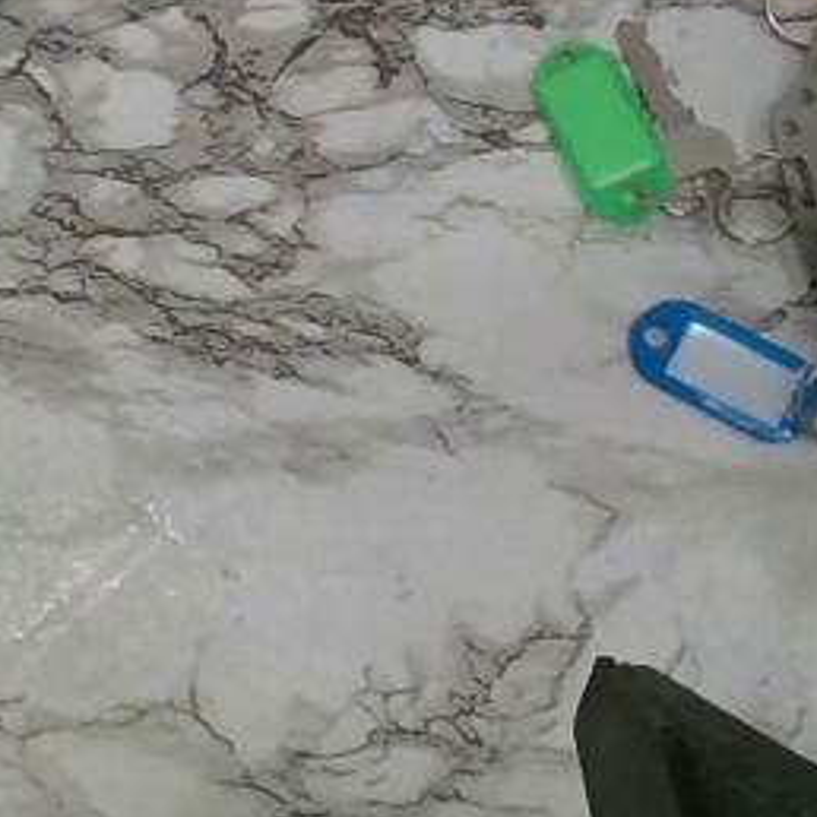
**Does the green key measure narrower than 1 cm?
(A) Yes
(B) No**
(B) No

**Move the green key, not the camera: which way, horizontally, gets it centred in the image?
(A) left
(B) right**
(A) left

